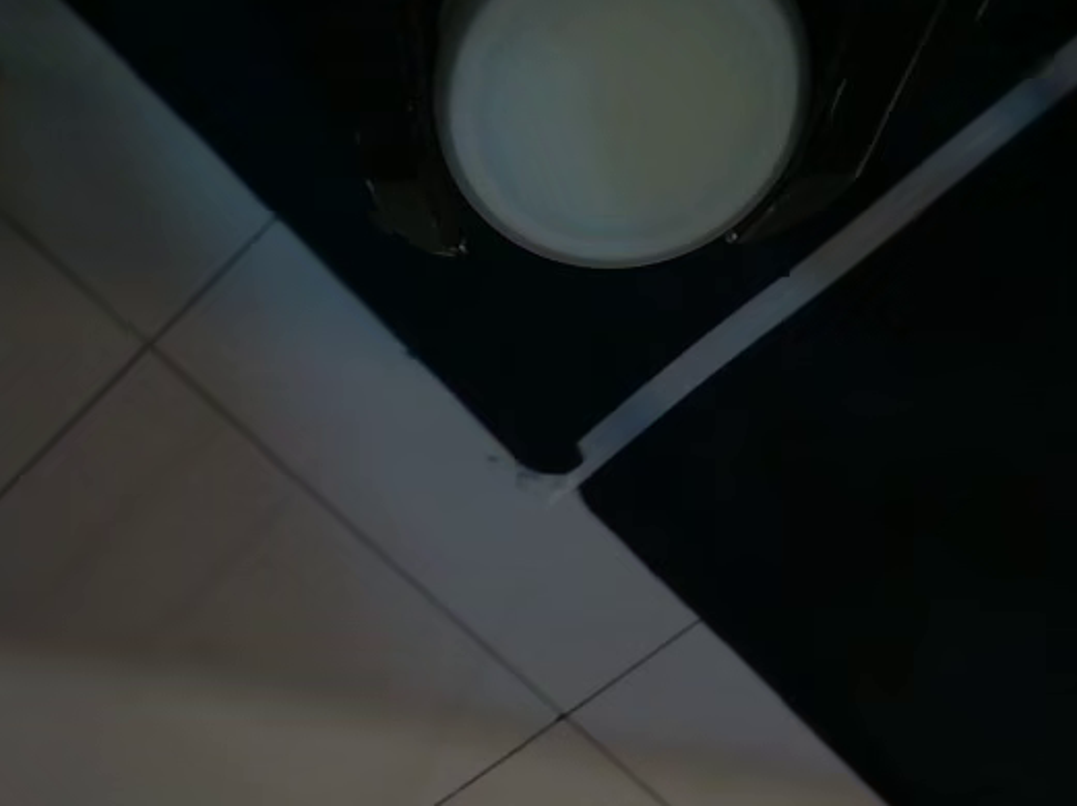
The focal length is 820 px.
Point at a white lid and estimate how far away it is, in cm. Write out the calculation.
Position in the image: (623, 87)
Edge pixels: (447, 98), (798, 98)
Size in the image = 798 - 447 = 351 px
Real size ≈ 3.2 cm
Depth = focal length * real size / size in the image = 820 * 3.2 / 351 = 7.5 cm
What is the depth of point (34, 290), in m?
0.81
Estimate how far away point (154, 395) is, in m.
0.84
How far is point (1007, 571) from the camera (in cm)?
85.3
